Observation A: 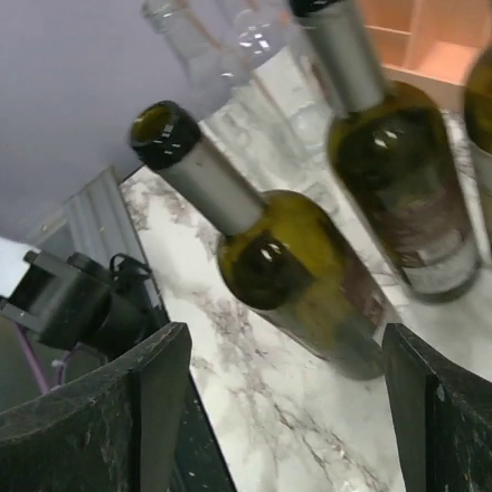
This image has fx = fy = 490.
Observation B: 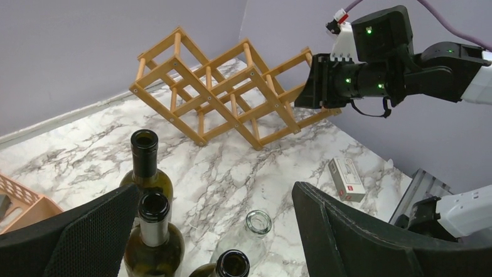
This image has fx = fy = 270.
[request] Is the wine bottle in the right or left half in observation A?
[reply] right
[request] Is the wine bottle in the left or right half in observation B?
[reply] left
